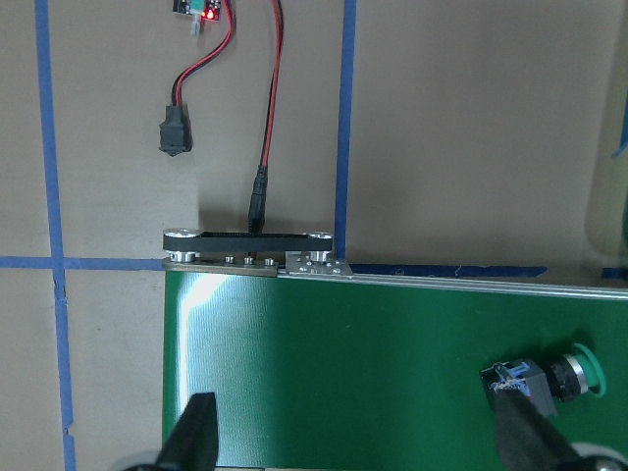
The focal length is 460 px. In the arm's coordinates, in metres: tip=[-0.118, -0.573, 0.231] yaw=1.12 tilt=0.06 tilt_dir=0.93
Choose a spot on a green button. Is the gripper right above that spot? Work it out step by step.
Green button: at (549, 378)
Spot straight below the gripper: (322, 289)
Offset right in the picture ≈ 0.163 m
Offset up in the picture ≈ -0.068 m
Picture right, in the arm's axes = (cos(yaw), sin(yaw)) = (cos(1.12), sin(1.12)) = (0.436, 0.900)
Picture up, in the arm's axes = (-sin(yaw), cos(yaw)) = (-0.900, 0.436)
Move = offset right × picture right + offset up × picture up = 0.163 × (0.436, 0.900) + (-0.068) × (-0.900, 0.436) = (0.132, 0.117) m
New position = tip + move = (-0.118, -0.573) + (0.132, 0.117) = (0.014, -0.456) m
Length of the move = √(0.132² + 0.117²) = 0.176 m
Lined up (within 0.02 m)? 0.176 ≥ 0.02, so no
